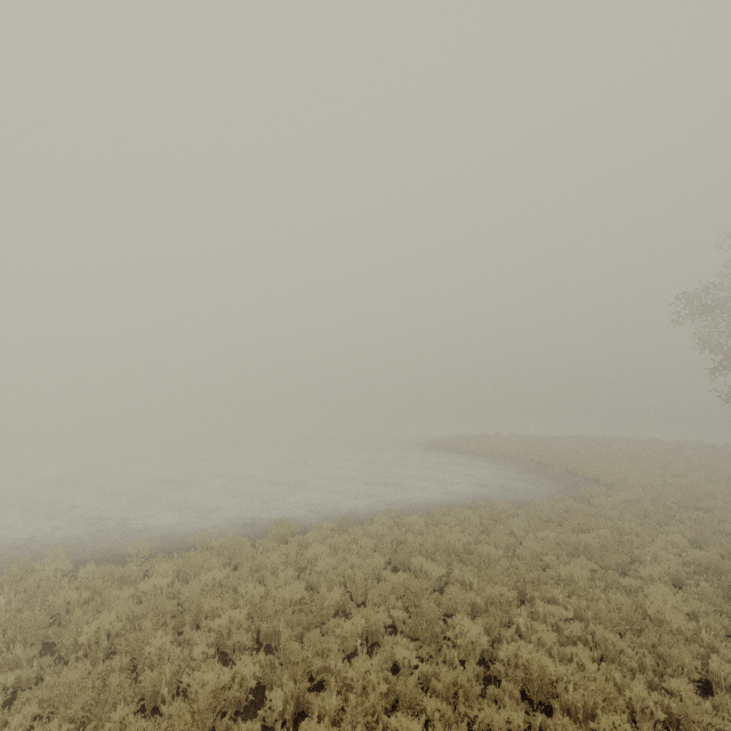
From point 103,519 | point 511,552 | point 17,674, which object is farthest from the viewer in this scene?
point 103,519

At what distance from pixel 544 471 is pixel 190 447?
79.3 feet

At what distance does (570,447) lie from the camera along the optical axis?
28.2m

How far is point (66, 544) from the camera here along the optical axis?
10.4 m

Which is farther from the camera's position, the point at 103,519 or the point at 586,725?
the point at 103,519

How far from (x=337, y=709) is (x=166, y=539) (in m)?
8.06

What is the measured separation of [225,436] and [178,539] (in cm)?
2304

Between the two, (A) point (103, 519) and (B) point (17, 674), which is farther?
(A) point (103, 519)

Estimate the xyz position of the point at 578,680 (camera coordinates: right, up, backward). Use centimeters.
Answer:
(320, -473, -549)

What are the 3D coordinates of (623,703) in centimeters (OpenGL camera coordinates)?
(355, -466, -504)

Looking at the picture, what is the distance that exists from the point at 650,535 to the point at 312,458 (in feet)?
58.7

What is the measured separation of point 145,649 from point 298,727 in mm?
2812

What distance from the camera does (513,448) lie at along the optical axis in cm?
2680

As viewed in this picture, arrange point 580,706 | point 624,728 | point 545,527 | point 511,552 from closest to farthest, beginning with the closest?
point 624,728 → point 580,706 → point 511,552 → point 545,527

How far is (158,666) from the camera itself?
18.7 feet

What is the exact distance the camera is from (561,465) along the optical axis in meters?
22.0

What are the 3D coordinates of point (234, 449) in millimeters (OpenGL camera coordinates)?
(-9538, -6123, -26656)

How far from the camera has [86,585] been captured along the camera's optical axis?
735 centimetres

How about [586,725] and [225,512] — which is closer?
[586,725]

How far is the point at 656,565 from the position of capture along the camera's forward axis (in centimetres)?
869
